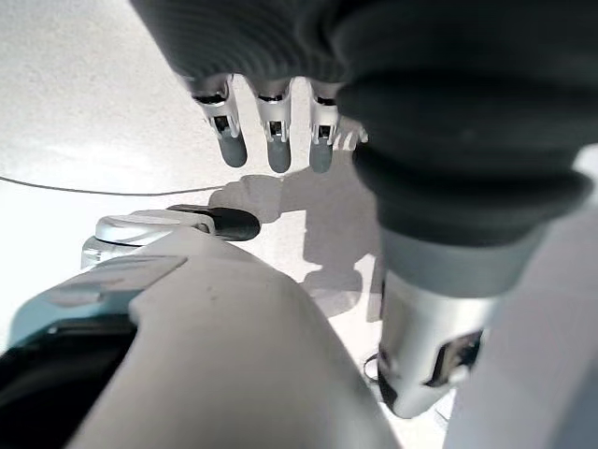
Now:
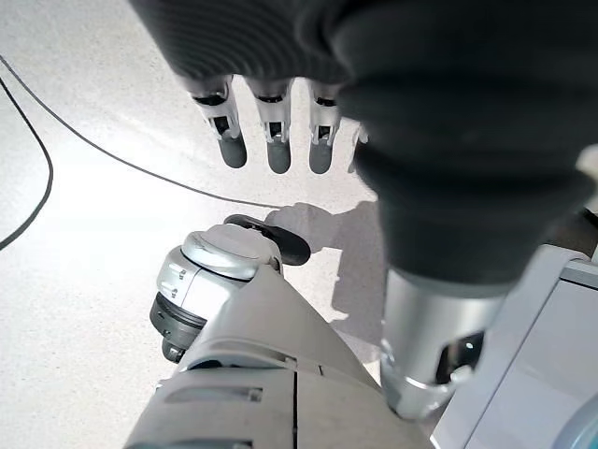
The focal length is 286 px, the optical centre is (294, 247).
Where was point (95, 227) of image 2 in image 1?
[33, 261]
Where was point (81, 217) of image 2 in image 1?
[15, 255]
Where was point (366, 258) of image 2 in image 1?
[316, 212]
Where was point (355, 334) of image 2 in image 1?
[327, 286]
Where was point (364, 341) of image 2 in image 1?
[340, 291]
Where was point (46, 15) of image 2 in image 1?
out of view
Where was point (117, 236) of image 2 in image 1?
[59, 263]
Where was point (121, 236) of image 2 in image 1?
[62, 262]
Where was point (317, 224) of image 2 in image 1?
[258, 194]
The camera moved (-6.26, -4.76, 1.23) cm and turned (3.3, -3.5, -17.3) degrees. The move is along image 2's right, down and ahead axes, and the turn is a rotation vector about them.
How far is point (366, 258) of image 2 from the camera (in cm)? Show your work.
Same point in image 1: (316, 212)
Lens distortion: small
With the camera's turn undone = (316, 212) rotated by (-3.3, 3.5, 17.3) degrees = (340, 239)
Disparity in x = 340 - 366 = -26 px
Pixels from centre = 340 - 294 = 46 px
Depth = (focal length * move right - pixels from centre * move ahead) / disparity = (286 * (-6.26) - 46 * 1.23) / (-26) = (-1790.36 - 56.58) / (-26) = -1846.94 / (-26) = 71.0 cm
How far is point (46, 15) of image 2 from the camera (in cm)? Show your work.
Same point in image 1: out of view, so can't triangulate
Depth by eye ≈ 53.6 cm
